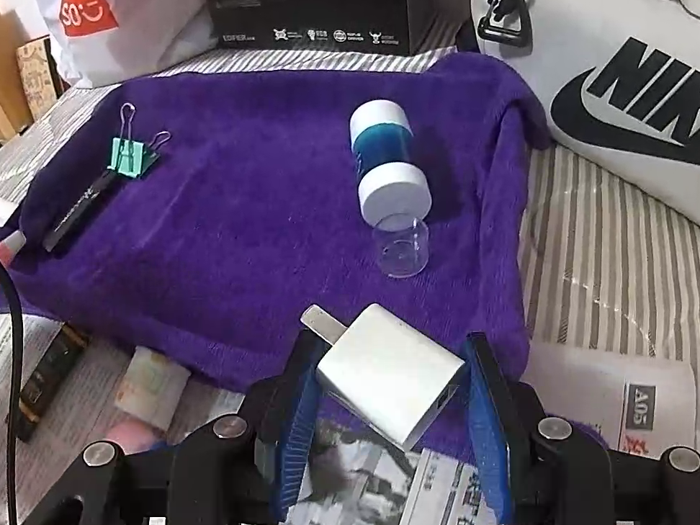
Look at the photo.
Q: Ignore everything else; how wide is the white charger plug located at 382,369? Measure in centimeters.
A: 2.5 cm
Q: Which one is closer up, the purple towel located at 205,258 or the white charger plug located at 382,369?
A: the white charger plug
